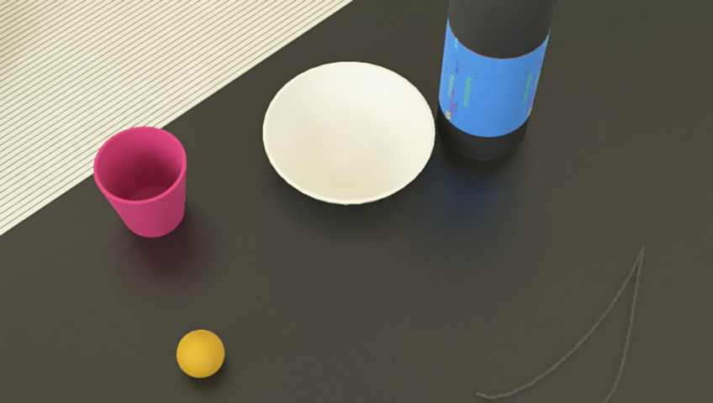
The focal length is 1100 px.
Question: Which object lies further away from the lens, the bowl @ (348, 133) or the ball @ (200, 353)?
1. the bowl
2. the ball
Answer: 1

Question: Could you estimate how far the cup @ (144, 177) is from the camera?
1. 101.8 centimetres
2. 199.2 centimetres
Answer: 1

Question: Pixel (293, 86) is less than 200 centimetres from camera, true?
1. No
2. Yes
Answer: 2

Question: How far from the camera would you say pixel (394, 109) is?
1. 106.0 centimetres
2. 177.0 centimetres
3. 295.6 centimetres
Answer: 1

Question: Depth to pixel (160, 117), please.
1. 102.4 centimetres
2. 210.2 centimetres
Answer: 2

Question: I need to know if pixel (472, 149) is closer than 60 centimetres to the camera.
1. No
2. Yes
Answer: 1

Question: Please estimate how far the ball @ (200, 353) lies from pixel (188, 344).
1. 1.3 centimetres
2. 2.8 centimetres
Answer: 1

Question: What's the range from the camera to pixel (188, 344)?
1. 90.8 centimetres
2. 140.6 centimetres
Answer: 1

